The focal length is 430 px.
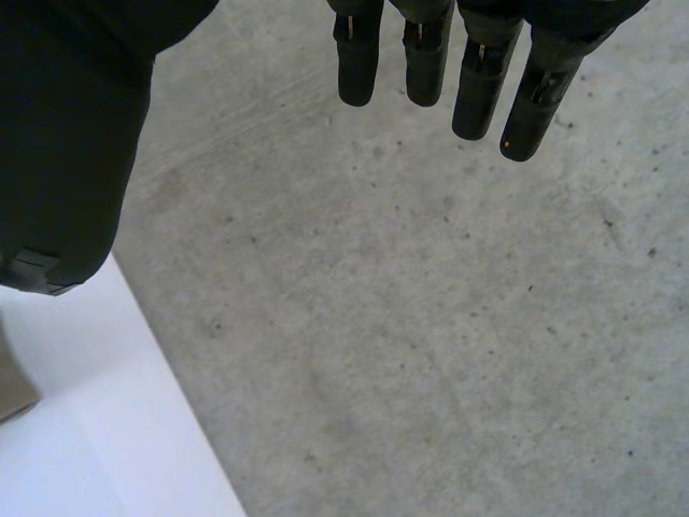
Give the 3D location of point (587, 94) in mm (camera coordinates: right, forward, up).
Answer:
(296, 505, 193)

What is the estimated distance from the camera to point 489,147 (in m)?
0.511

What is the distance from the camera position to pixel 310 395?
1.733 feet

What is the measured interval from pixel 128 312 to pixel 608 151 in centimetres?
60.6

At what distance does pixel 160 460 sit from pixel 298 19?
0.520 meters

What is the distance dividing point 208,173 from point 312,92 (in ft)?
0.535

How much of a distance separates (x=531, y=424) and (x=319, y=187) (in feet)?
1.284

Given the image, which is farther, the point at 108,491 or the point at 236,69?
the point at 236,69

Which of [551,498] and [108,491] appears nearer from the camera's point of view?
[108,491]

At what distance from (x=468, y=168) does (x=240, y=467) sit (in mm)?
469

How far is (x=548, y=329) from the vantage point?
1.689 feet

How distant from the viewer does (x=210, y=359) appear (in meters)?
0.532

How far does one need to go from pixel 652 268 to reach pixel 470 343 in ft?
0.777

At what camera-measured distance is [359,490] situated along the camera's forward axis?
529 mm

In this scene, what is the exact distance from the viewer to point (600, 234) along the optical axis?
0.509m

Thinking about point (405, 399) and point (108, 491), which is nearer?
point (108, 491)

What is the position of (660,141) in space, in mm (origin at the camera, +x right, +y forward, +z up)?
(383, 504, 136)

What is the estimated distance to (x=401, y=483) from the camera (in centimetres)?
52.7

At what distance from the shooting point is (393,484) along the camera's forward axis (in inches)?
20.76

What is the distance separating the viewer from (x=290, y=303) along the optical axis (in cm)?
52.6

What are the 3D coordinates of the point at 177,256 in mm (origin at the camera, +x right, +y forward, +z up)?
(-205, 529, -2)
